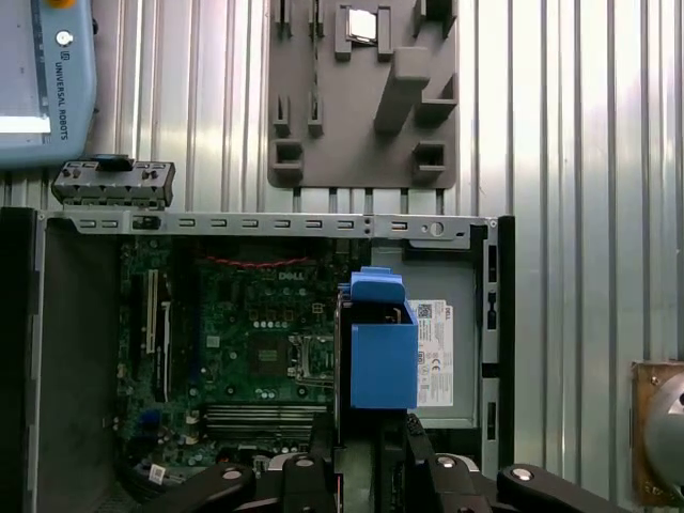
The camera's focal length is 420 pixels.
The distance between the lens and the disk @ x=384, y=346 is 5 in.
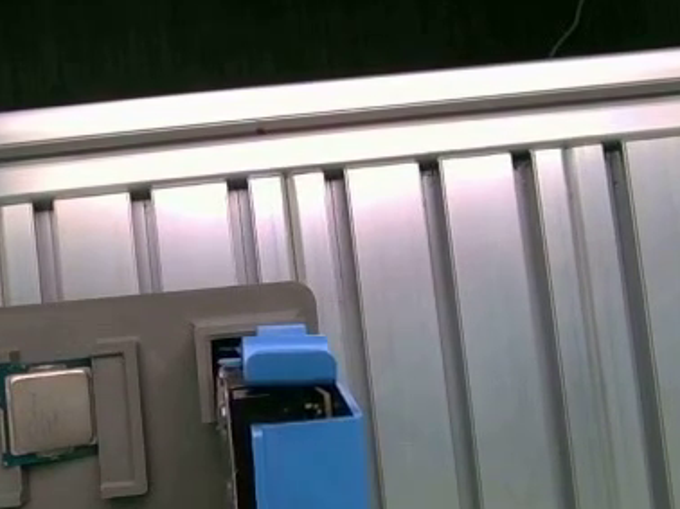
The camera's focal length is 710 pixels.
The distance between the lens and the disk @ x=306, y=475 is 5 in.
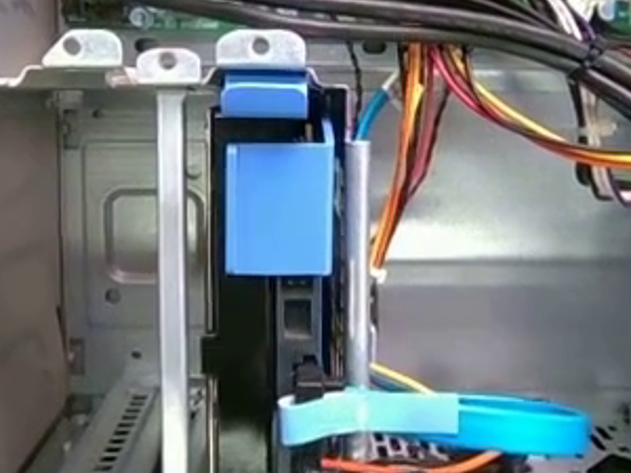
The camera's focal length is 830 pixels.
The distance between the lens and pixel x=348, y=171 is 7 in.
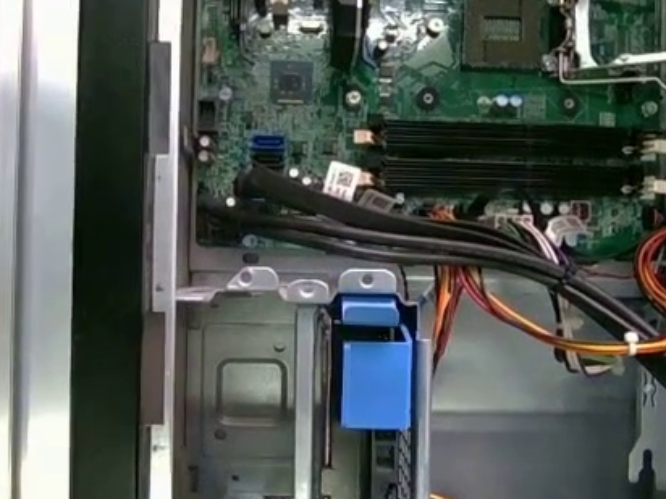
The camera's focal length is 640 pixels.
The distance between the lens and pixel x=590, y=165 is 13 in.
